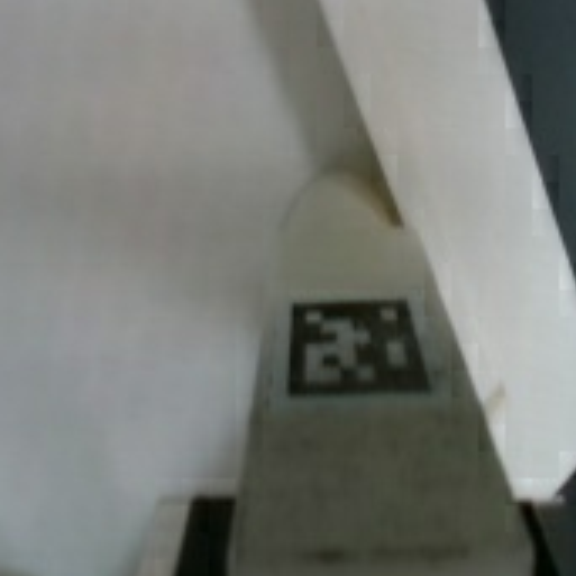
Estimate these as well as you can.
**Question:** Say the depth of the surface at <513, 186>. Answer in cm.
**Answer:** 10.8 centimetres

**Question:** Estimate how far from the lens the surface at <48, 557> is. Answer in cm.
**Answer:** 15.8 centimetres

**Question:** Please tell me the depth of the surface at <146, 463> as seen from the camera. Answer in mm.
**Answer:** 151 millimetres

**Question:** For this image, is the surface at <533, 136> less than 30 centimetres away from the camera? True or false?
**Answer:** true

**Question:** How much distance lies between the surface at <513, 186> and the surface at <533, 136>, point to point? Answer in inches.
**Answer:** 1.3 inches

